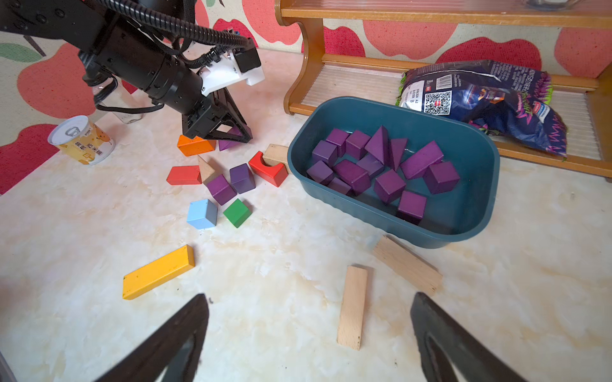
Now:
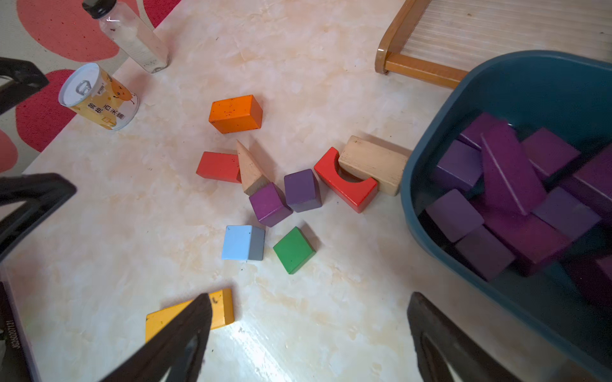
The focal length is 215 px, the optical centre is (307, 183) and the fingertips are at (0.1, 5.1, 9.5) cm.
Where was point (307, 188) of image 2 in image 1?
[244, 173]
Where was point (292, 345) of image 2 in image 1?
[236, 268]
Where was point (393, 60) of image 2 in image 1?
[294, 106]
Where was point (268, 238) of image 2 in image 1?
[220, 212]
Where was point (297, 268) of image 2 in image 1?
[240, 223]
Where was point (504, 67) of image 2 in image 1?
[333, 104]
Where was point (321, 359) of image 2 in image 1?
[254, 270]
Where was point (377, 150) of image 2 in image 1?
[284, 149]
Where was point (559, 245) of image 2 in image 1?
[362, 174]
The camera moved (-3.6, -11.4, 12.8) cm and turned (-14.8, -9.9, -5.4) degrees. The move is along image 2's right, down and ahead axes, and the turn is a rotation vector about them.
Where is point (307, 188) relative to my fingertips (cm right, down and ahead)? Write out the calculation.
Match in image 1: (244, 173)
Lens distortion: small
Corrected for the turn = (244, 173) rotated by (14.8, 9.9, 5.4) degrees = (285, 112)
Shift in y = 112 - 188 = -76 px
Pixels from centre = 112 - 183 = -71 px
Depth = (focal length * move down - pixels from centre * move ahead) / shift = (215 * (-11.4) - (-71) * 12.8) / (-76) = (-2451 - (-908.8)) / (-76) = -1542.2 / (-76) = 20.3 cm
Right of the camera = (x - centre x) * depth / focal length = (307 - 307) * 20.3 / 215 = 0.0 cm
Down from the camera = (y - centre y) * depth / focal length = (188 - 183) * 20.3 / 215 = 0.5 cm
From the fingertips = (right, down, depth) - fingertips = (0.0, 0.5, 20.3) - (0.1, 5.1, 9.5) = (-0.1, -4.6, 10.8) cm
Between the fingers? no
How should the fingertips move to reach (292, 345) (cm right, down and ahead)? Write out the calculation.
Match in image 1: (236, 268)
Lens distortion: small
Corrected for the turn = (236, 268) rotated by (14.8, 9.9, 5.4) degrees = (274, 202)
Shift in y = 202 - 345 = -143 px
Pixels from centre = 202 - 183 = 19 px
Depth = (focal length * move down - pixels from centre * move ahead) / shift = (215 * (-11.4) - 19 * 12.8) / (-143) = (-2451 - 243.2) / (-143) = -2694.2 / (-143) = 18.8 cm
Right of the camera ~ -1.3 cm
Down from the camera ~ 13.3 cm
From the fingertips = (right, down, depth) - fingertips = (-1.3, 13.3, 18.8) - (0.1, 5.1, 9.5) = (-1.4, 8.2, 9.3) cm
Between the fingers? no
